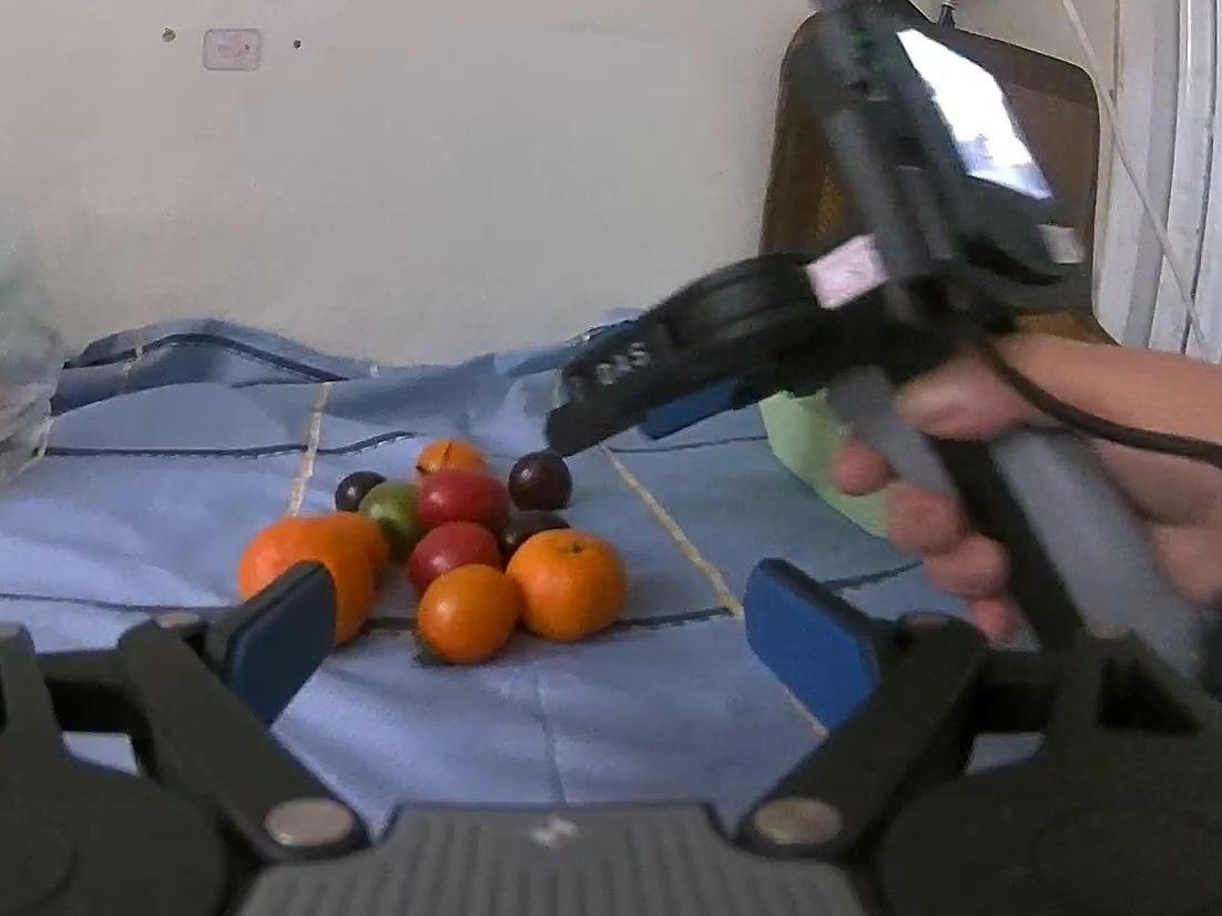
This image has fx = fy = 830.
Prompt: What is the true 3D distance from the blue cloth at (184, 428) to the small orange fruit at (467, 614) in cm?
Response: 24.0

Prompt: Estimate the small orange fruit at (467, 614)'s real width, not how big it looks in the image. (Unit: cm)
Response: 2.8

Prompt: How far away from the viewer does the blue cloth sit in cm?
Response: 39.6

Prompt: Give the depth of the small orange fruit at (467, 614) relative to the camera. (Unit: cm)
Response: 22.8

